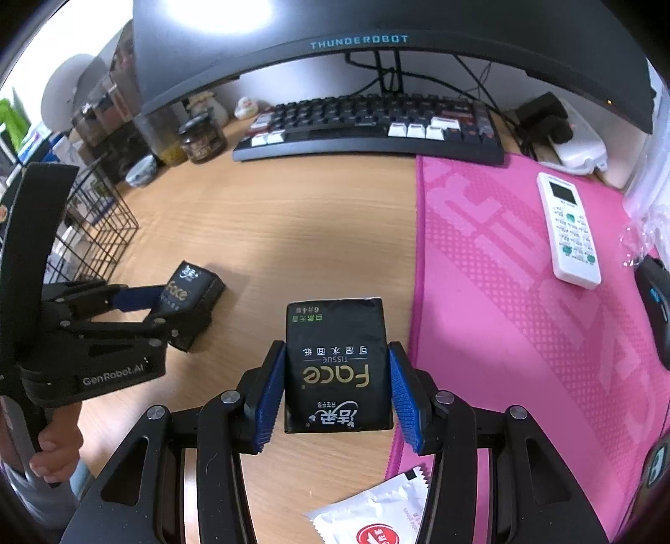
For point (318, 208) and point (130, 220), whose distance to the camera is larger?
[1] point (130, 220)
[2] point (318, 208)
[1]

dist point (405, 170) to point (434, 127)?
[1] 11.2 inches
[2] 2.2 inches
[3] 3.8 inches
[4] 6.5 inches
[2]

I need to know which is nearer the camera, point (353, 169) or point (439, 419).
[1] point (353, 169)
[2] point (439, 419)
[2]

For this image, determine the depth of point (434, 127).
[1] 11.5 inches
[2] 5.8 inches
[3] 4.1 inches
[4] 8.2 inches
[4]

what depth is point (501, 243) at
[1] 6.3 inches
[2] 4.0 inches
[1]

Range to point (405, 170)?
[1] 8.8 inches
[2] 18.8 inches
[1]

